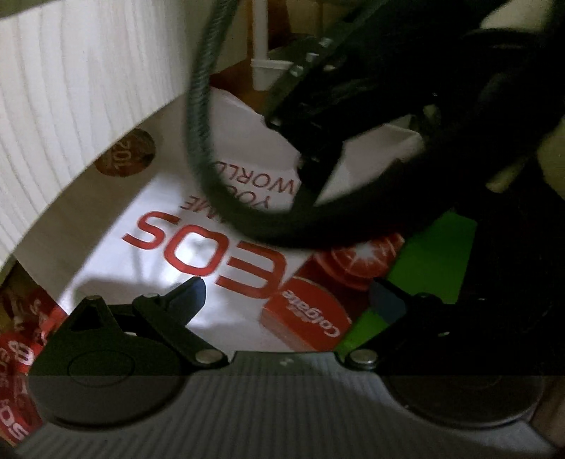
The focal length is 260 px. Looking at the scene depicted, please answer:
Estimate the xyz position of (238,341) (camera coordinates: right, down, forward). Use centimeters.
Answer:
(-2.7, 6.1, 14.2)

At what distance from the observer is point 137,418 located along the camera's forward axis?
40 millimetres

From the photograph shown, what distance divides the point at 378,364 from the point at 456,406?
0.025 m

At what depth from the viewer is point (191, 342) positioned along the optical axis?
0.073m

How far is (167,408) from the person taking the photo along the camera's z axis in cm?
4.5

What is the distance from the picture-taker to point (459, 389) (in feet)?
0.150

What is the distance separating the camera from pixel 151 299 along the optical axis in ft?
0.318

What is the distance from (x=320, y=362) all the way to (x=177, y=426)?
40 millimetres

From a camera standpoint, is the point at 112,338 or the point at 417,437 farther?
the point at 112,338

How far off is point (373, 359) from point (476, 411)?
32 mm

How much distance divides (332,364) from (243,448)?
34 mm

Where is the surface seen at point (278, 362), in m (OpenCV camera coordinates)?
(-0.002, 0.033, 0.065)

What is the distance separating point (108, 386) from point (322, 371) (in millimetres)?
55

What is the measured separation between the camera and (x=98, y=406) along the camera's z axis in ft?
0.127

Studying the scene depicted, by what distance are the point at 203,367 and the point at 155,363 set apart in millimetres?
14

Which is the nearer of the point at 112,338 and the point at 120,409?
the point at 120,409

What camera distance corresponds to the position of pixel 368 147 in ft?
0.777

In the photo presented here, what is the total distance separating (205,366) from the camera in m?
0.063

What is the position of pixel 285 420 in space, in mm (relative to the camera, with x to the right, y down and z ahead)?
(0, 38, 45)

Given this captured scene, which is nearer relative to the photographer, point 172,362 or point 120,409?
point 120,409

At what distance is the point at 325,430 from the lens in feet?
0.137
